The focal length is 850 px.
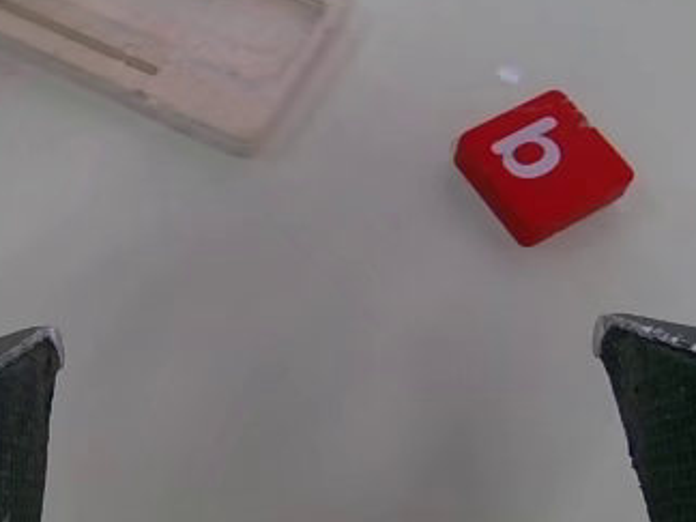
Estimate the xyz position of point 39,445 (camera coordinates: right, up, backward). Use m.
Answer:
(-0.035, -0.021, -0.091)

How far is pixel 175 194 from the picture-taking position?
0.199 metres

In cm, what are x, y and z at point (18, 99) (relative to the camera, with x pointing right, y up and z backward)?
(-8.3, 4.1, -20.8)

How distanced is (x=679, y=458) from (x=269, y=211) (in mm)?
127

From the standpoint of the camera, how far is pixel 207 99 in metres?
0.214

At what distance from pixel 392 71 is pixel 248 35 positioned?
0.039 metres

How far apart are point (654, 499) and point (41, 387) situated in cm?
6.9

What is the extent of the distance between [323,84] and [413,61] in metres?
0.025

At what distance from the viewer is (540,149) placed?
0.204 m

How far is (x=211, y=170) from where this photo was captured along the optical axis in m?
0.204

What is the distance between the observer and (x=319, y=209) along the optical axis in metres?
0.201

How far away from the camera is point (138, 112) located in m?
0.210

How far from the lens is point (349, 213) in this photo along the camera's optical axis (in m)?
0.201

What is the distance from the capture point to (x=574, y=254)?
7.90 inches

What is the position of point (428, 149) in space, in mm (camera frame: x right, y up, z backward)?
(19, 27, -213)

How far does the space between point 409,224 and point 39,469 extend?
0.125 meters

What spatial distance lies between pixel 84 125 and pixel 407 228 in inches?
3.28

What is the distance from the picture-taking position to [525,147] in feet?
0.668
